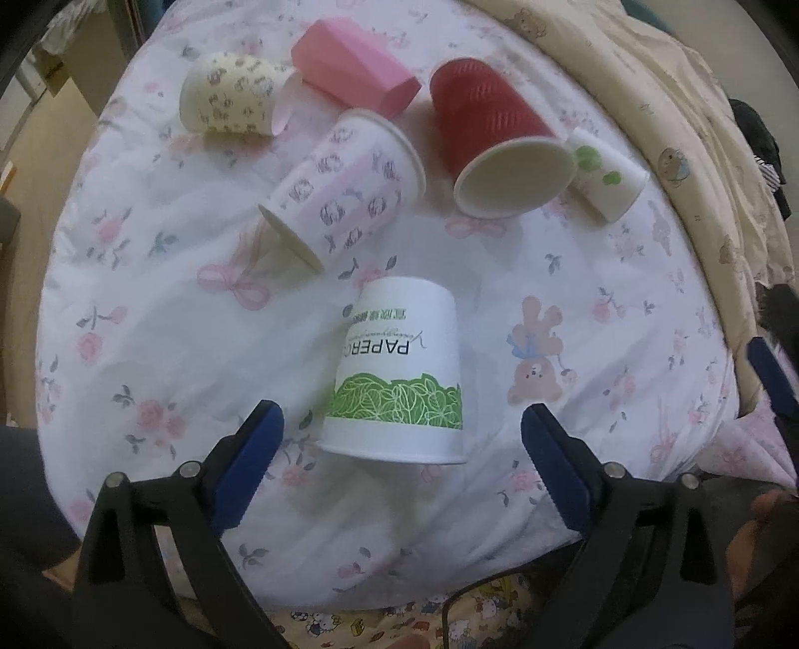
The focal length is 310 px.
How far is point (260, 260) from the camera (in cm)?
16.7
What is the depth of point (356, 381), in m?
0.123
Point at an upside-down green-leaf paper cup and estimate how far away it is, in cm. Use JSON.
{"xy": [400, 380], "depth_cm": 11.9}
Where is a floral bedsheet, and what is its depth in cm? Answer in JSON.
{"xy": [150, 325], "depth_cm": 13.7}
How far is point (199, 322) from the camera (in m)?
0.149
